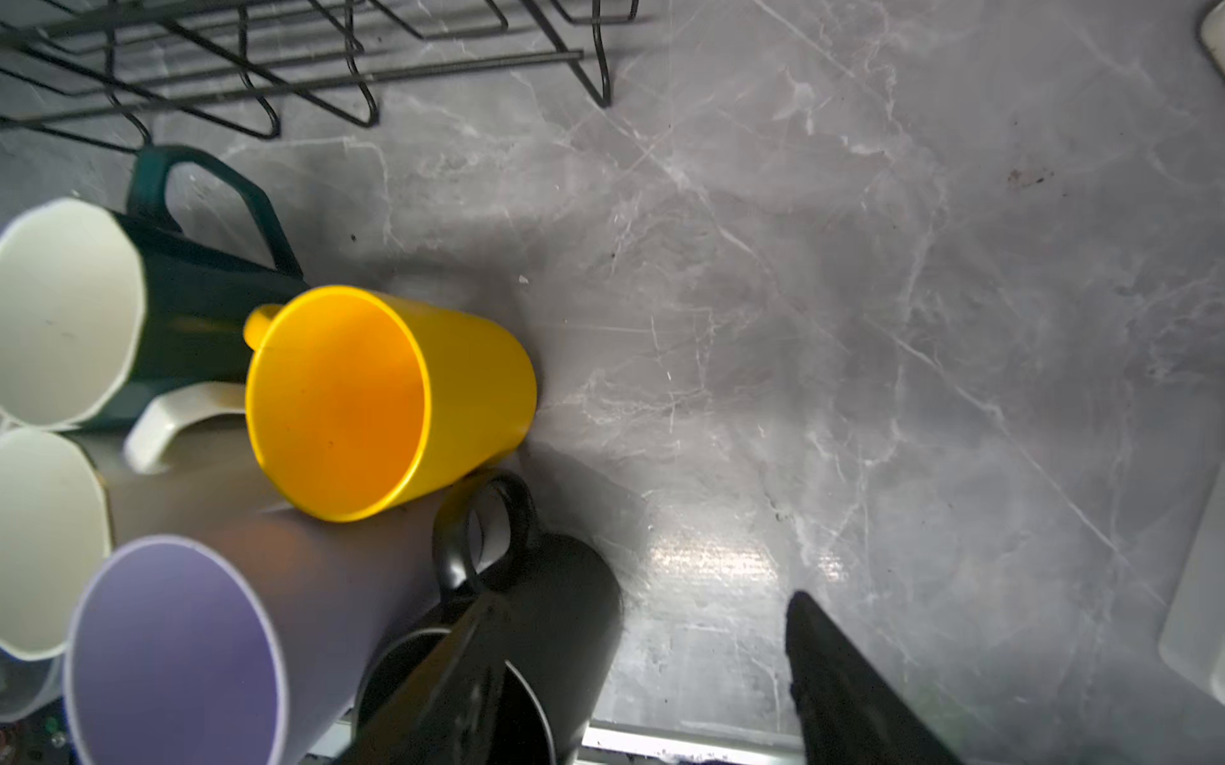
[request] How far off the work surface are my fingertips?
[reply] I'd estimate 138 millimetres.
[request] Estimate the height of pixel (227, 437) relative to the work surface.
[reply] It's 62 millimetres up.
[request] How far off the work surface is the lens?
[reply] The camera is at 232 millimetres.
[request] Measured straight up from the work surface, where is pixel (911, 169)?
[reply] Its height is 0 millimetres.
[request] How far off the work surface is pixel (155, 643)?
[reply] Its height is 108 millimetres.
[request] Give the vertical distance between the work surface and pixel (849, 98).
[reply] It's 0 millimetres up.
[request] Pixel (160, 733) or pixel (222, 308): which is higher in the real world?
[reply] Pixel (160, 733) is higher.
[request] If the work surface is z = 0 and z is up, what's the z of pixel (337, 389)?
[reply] Its height is 61 millimetres.
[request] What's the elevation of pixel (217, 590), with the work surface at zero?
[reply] It's 92 millimetres up.
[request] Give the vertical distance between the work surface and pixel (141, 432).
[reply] It's 101 millimetres up.
